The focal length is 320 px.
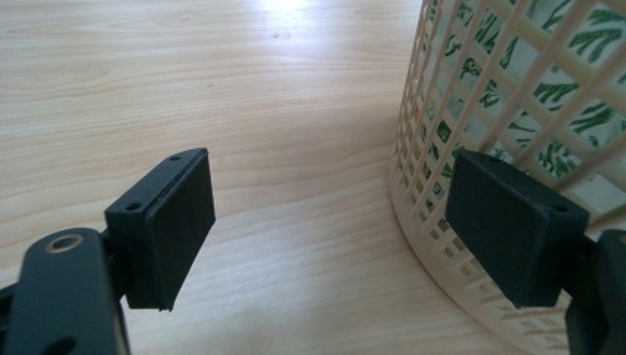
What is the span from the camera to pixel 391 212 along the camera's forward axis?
0.192 meters

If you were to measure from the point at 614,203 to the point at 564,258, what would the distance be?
1.9cm

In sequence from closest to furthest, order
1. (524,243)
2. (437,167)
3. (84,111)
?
(524,243)
(437,167)
(84,111)

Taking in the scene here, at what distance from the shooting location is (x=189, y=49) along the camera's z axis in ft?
0.858

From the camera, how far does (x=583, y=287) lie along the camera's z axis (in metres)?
0.065

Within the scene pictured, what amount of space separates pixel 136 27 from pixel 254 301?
253 millimetres

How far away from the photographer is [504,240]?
0.260ft

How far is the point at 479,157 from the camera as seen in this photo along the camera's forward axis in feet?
0.309

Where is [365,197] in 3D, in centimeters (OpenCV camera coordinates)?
(3.2, 1.2, 19.7)

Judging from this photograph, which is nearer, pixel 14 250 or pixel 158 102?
pixel 14 250

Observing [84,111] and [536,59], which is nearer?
[536,59]

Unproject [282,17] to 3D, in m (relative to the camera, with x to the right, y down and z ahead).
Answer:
(-0.028, -0.147, 0.293)

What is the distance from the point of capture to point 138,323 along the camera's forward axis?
15.3 cm

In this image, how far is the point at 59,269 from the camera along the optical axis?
2.38 inches

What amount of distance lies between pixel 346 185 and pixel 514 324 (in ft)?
0.357

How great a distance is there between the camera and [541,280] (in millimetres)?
72

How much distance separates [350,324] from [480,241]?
9.2 centimetres

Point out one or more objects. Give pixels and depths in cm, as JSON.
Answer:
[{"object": "basket wall", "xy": [510, 95], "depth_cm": 8.8}]
